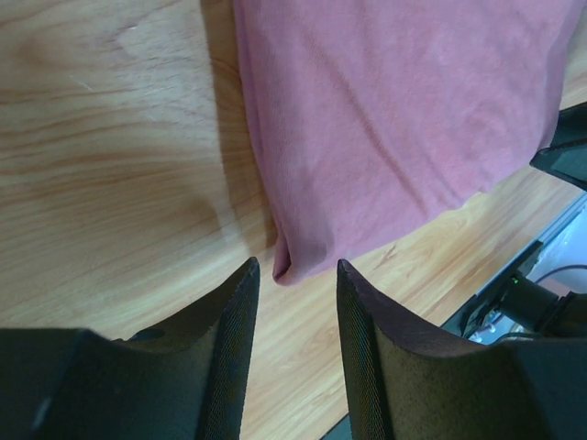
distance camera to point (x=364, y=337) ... 3.4 in.
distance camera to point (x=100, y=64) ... 3.8 in.
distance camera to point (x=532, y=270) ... 23.9 in.
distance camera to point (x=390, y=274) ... 10.9 in.
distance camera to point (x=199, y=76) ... 4.6 in.
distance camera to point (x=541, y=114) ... 8.7 in.
